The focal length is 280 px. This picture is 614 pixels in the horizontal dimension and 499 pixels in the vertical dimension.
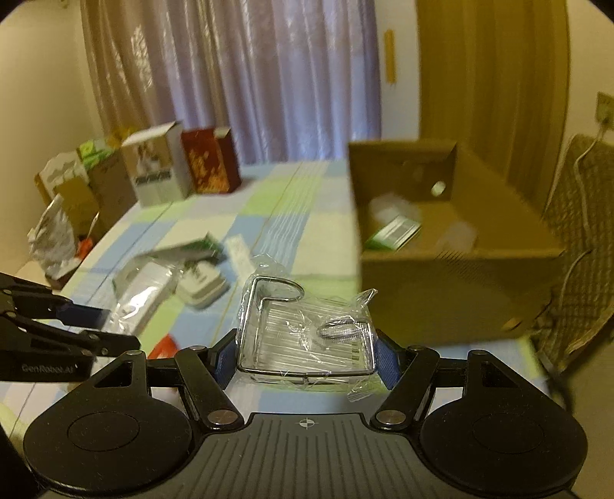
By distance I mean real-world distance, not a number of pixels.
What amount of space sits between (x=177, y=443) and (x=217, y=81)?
5.450 feet

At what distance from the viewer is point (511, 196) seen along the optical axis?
28.5 cm

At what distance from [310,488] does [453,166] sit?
55.5 centimetres

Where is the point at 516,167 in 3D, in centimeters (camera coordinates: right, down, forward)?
(63.3, -29.3, 65.4)

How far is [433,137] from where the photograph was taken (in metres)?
0.66

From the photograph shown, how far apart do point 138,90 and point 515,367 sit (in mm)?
2077

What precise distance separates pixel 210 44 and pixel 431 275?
1605 millimetres

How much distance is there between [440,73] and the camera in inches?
21.26

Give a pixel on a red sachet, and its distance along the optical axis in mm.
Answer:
[163, 346], 307 mm

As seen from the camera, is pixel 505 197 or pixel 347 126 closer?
pixel 505 197

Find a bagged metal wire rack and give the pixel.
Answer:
[303, 330]

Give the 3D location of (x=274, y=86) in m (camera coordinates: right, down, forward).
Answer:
(-0.168, -0.968, 1.337)

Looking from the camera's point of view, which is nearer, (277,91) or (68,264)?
(68,264)

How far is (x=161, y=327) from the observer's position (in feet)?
1.16

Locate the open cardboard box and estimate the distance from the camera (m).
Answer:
(457, 276), 0.220 m

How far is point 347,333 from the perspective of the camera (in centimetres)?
12.5

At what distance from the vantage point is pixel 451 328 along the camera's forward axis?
0.26m

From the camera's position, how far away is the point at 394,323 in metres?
0.26

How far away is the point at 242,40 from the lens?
3.763ft

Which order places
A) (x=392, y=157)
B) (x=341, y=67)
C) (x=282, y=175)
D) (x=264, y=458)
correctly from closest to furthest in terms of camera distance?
(x=264, y=458) → (x=392, y=157) → (x=282, y=175) → (x=341, y=67)
